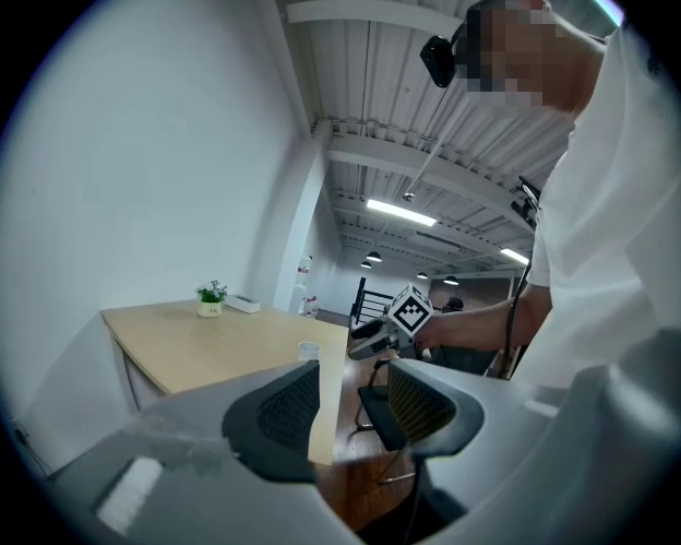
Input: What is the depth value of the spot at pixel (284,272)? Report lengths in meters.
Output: 1.60
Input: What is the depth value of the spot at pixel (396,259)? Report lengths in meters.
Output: 4.60
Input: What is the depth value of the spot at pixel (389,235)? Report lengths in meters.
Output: 4.54
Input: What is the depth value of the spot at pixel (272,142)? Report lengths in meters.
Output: 1.15
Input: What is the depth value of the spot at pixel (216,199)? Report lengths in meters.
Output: 0.86
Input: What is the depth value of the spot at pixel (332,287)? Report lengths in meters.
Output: 4.66
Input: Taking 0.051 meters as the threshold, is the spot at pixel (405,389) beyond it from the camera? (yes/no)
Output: yes
